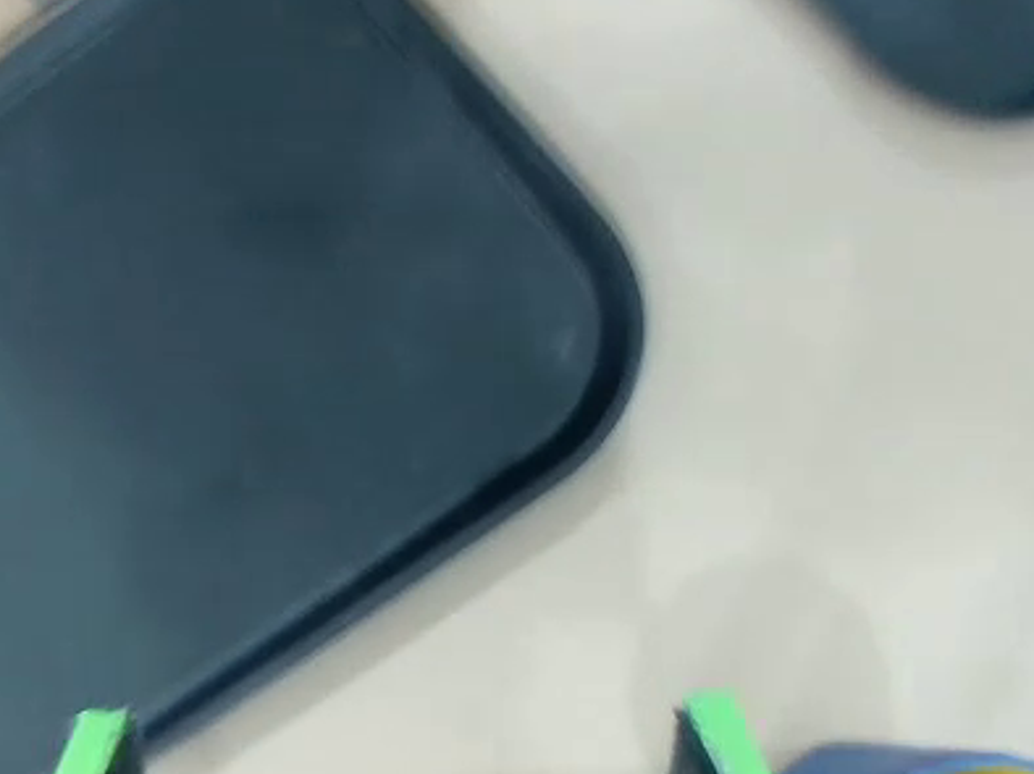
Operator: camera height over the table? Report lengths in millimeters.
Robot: 292mm
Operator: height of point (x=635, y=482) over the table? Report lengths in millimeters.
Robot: 0mm
